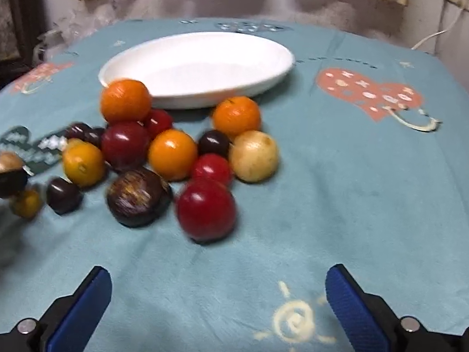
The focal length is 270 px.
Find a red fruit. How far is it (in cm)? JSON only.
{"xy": [204, 203], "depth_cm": 15.9}
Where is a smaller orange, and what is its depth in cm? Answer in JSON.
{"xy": [172, 155], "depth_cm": 19.8}
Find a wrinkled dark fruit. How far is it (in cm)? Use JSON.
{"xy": [138, 197], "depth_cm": 17.9}
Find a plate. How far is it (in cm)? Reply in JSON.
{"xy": [192, 69], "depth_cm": 36.2}
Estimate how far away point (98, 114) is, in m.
0.29
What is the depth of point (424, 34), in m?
0.72
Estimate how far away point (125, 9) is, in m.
1.07
